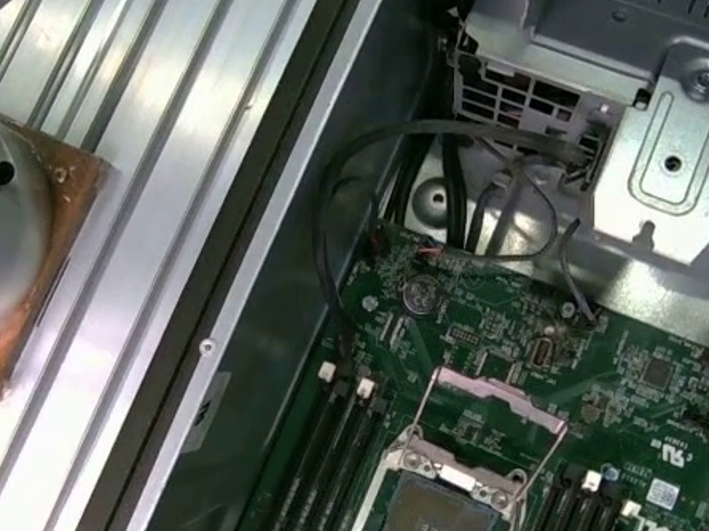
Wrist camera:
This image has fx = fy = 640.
the depth at point (16, 37) in inches? Roughly is fine. Answer in a sentence.
Its depth is about 16 inches.
Which sits closer to the camera, the cpu cover at (524, 407) or the copper-coloured plate at (59, 217), in this frame? Answer in a sentence.
The nearer one is the cpu cover.
Distance to point (456, 509) exceeds distance to point (329, 107) by how much in inches? Roughly is fine. Tell me briefly.
By about 4 inches.
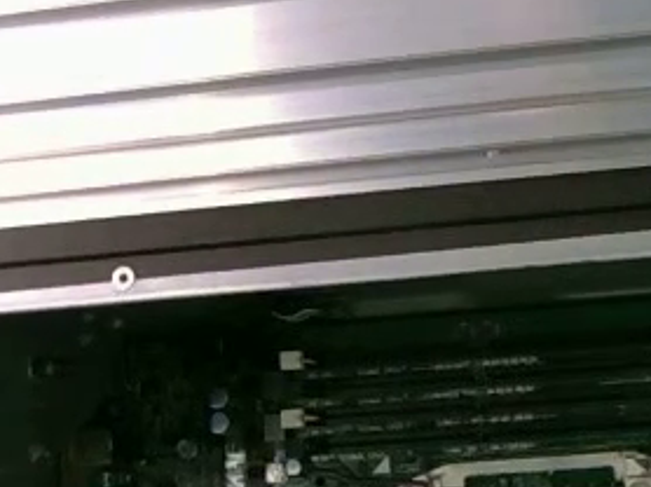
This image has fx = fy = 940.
the depth at point (50, 478) in inches? Roughly is fine. Answer in a sentence.
Its depth is about 13 inches.
Distance to point (94, 15) exceeds distance to point (593, 389) by how much in inches? Roughly is fine. Tell me briefly.
By about 3 inches.
